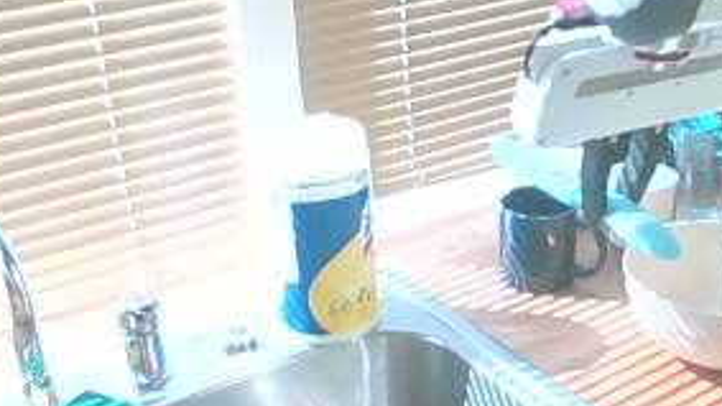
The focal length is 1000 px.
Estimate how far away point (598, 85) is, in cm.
72.1
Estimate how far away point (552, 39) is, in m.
0.698
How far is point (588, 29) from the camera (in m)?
0.704
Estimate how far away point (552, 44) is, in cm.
70.0
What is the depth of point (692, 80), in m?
0.748
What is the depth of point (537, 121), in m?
0.721
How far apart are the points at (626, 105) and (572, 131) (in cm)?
4.5
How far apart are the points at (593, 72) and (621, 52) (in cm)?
2.4
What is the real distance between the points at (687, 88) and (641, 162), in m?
0.073
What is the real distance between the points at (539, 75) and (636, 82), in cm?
7.6
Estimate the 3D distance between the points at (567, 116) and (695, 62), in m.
0.109
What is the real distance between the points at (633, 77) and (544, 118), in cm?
7.5
